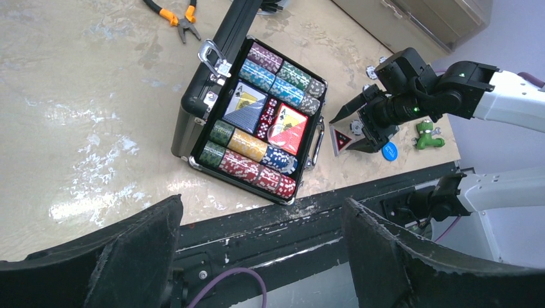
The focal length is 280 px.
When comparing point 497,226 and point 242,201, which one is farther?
point 497,226

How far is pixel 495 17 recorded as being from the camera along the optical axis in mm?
715

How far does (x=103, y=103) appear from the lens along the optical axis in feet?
1.488

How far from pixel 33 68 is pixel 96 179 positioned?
197 mm

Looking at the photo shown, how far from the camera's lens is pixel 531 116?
37.5 centimetres

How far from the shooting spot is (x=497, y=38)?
0.718m

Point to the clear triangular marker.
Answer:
(340, 140)

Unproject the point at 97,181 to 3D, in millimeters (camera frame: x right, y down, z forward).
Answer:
(-279, 39, 426)

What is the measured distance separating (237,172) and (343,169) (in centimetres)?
26.7

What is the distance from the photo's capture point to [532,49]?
26.04 inches

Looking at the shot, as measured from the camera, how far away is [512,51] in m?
0.694

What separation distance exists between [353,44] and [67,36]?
62.8cm

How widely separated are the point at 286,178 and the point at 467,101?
313mm

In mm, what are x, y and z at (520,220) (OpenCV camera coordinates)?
(654, 172, 733)

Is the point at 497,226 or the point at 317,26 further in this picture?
the point at 497,226

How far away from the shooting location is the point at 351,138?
24.99 inches

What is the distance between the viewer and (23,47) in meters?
0.424

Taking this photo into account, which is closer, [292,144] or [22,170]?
[22,170]
